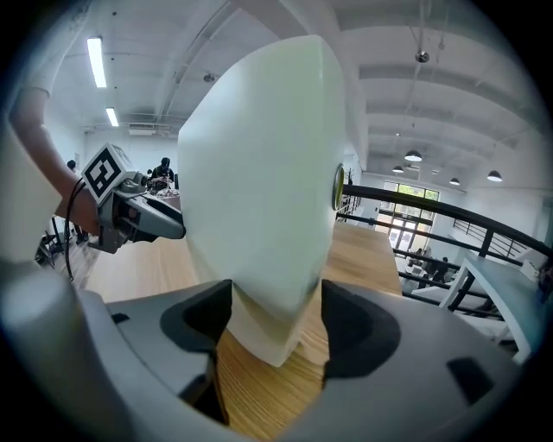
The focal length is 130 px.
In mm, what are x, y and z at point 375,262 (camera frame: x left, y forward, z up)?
(-355, 389, -159)

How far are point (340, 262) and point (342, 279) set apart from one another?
0.095 meters

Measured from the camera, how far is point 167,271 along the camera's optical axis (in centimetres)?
28.1

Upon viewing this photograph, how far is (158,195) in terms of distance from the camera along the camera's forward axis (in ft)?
5.075

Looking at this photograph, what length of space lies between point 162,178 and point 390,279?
3005 millimetres

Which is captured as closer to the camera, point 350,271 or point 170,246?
point 350,271

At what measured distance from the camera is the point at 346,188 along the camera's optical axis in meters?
0.901

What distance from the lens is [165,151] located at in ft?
12.546

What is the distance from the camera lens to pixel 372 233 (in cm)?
67.6

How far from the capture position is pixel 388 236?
63.0 centimetres

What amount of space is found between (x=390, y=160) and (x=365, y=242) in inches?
280.37

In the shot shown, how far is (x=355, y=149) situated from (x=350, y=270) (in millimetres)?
4104

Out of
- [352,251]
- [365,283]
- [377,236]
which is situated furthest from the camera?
[377,236]

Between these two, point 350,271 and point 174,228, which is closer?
point 174,228

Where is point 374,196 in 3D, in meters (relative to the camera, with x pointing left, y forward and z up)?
(-0.698, 0.794, 0.158)

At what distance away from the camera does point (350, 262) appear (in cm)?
39.7

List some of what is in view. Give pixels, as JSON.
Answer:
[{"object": "box", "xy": [259, 173]}]

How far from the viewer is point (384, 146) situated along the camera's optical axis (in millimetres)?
4397
